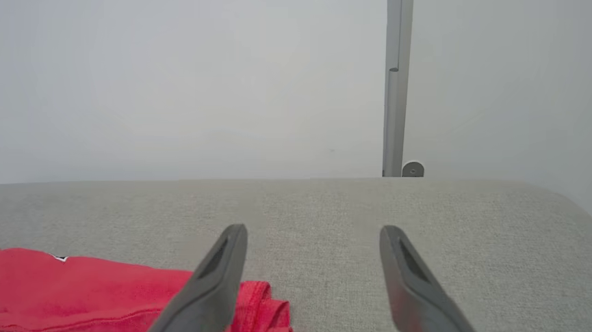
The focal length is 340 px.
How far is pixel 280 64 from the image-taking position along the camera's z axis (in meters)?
0.564

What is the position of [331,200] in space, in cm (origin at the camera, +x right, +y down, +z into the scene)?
(4.0, 4.0, 38.2)

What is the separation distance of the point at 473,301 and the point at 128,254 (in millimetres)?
311

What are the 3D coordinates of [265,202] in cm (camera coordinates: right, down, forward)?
(-3.5, 4.4, 39.2)

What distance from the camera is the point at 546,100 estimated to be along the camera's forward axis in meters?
0.566

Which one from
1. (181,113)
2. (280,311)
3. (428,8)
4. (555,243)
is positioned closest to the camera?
(280,311)

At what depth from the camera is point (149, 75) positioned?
1.989 ft

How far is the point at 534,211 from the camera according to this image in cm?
33.9

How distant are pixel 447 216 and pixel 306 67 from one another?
0.339m

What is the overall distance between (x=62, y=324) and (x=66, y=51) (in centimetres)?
53.1

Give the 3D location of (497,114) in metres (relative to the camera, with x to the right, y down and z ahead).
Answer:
(0.361, -0.092, 0.592)

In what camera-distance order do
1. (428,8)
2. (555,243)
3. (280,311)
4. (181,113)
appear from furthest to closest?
1. (181,113)
2. (428,8)
3. (555,243)
4. (280,311)

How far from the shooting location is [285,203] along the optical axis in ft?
1.264

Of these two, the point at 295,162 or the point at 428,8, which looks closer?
the point at 428,8

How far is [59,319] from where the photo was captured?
253 millimetres

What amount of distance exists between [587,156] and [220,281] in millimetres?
768

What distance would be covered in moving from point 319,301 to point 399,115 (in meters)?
0.432

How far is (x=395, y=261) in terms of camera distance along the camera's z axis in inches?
3.46

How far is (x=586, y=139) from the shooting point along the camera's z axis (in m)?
0.585

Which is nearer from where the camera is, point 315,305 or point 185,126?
point 315,305

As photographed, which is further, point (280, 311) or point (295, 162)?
point (295, 162)

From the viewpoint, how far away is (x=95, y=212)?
41.5 centimetres

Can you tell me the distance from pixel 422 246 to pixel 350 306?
3.74 inches
